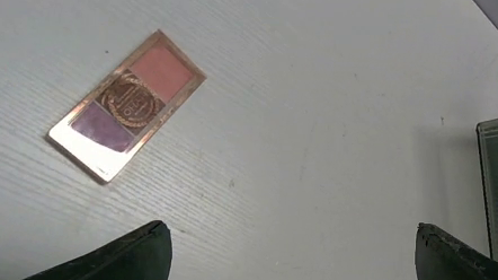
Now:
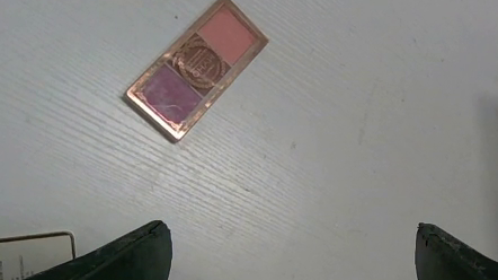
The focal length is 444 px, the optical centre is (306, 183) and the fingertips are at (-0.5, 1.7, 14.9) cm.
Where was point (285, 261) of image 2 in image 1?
out of view
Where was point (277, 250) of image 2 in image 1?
out of view
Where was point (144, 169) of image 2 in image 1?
[69, 214]
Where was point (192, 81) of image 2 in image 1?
[123, 120]
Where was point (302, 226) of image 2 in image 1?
[241, 266]
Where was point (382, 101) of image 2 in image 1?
[323, 136]
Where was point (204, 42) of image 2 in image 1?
[137, 79]
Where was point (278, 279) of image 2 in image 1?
out of view
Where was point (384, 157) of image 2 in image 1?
[326, 192]
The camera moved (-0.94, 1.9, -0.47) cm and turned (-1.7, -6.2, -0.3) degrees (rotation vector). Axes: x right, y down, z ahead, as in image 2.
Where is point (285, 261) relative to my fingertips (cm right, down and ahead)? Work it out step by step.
Same point in image 1: out of view, so can't triangulate
Depth by eye ≈ 33.6 cm
Right of the camera = (x - centre x) * depth / focal length = (285 - 306) * 33.6 / 444 = -1.6 cm
Down from the camera = (y - centre y) * depth / focal length = (261 - 183) * 33.6 / 444 = 5.9 cm
Offset = (right, down, depth) - fingertips = (-1.6, 5.9, 33.6) - (-0.5, 1.7, 14.9) = (-1.1, 4.2, 18.7) cm
If I closed now, would that point be between the fingertips? no
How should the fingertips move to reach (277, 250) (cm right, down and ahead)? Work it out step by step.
Same point in image 1: out of view, so can't triangulate
Depth by eye ≈ 33.4 cm
Right of the camera = (x - centre x) * depth / focal length = (277 - 306) * 33.4 / 444 = -2.2 cm
Down from the camera = (y - centre y) * depth / focal length = (250 - 183) * 33.4 / 444 = 5.0 cm
Offset = (right, down, depth) - fingertips = (-2.2, 5.0, 33.4) - (-0.5, 1.7, 14.9) = (-1.7, 3.3, 18.5) cm
If I closed now, would that point be between the fingertips? no
